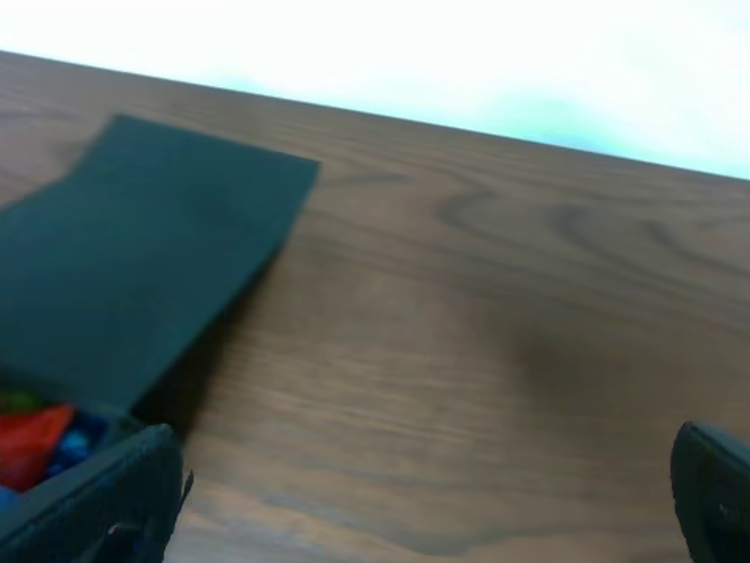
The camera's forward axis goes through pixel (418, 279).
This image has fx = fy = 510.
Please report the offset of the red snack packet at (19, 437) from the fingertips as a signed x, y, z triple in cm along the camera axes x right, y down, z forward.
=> [-21.9, 5.2, 18.1]
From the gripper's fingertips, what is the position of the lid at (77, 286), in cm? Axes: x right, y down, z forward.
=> [-22.3, -3.0, 23.4]
